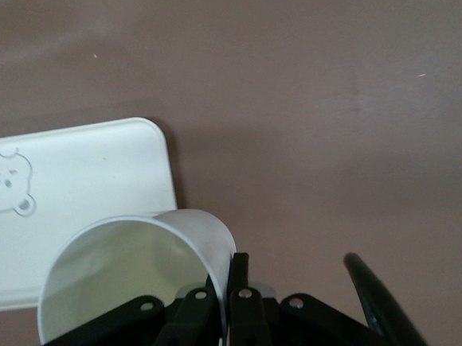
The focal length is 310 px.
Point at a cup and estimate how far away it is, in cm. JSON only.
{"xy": [122, 258], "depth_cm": 17.1}
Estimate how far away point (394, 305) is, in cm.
14.3
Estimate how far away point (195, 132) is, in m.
0.369
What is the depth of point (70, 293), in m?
0.139
